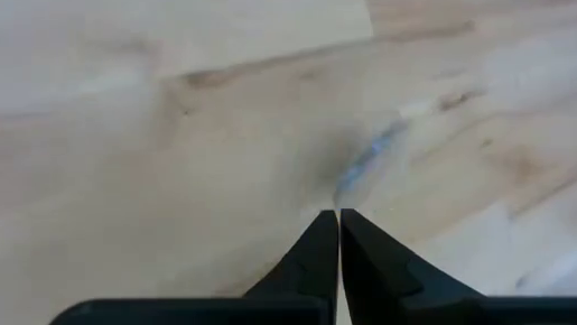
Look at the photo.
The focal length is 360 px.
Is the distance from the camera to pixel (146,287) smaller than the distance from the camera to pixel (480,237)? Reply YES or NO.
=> YES
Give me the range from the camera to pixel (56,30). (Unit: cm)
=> 15.0 centimetres
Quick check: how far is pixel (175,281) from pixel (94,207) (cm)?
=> 4.9 centimetres
